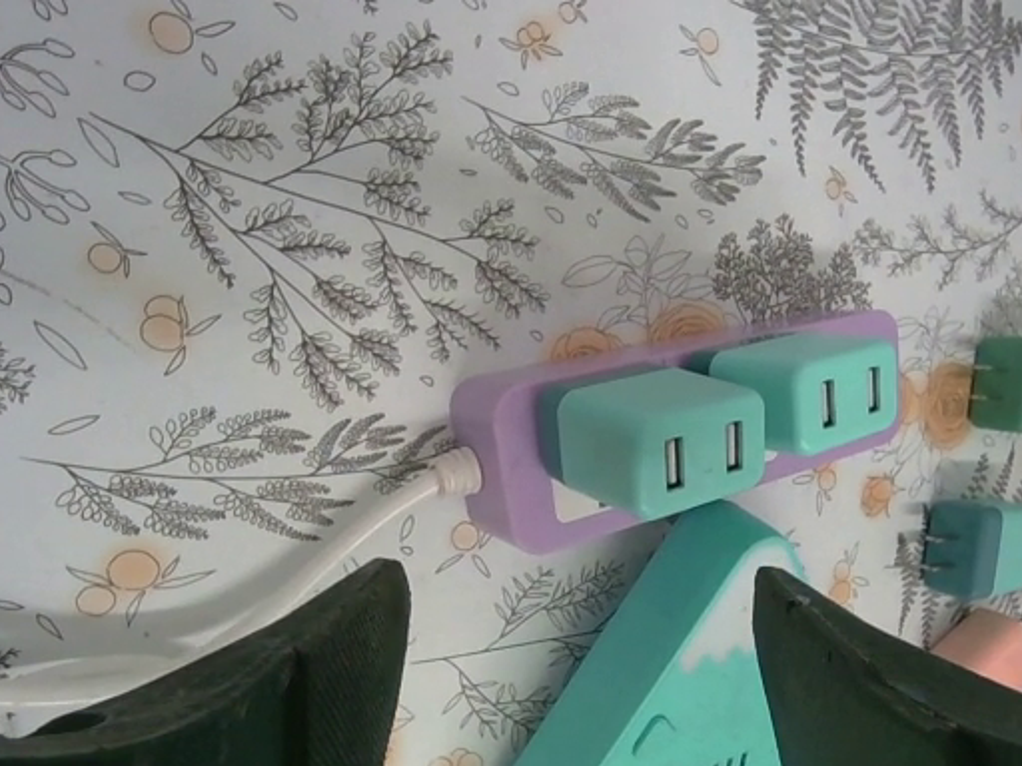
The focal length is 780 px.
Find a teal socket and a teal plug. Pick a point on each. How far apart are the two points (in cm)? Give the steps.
Teal socket: pixel (829, 387), depth ≈ 20.0 cm
Teal plug: pixel (655, 443), depth ≈ 17.6 cm
Gap in the image plane ≈ 5.0 cm
Depth gap = 20.0 − 17.6 = 2.4 cm
Total distance = √(gap in the image plane² + depth gap²) = √(5.0² + 2.4²) = 5.5 cm
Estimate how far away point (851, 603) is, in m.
0.335
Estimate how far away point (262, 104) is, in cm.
19.4
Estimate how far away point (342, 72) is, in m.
0.202
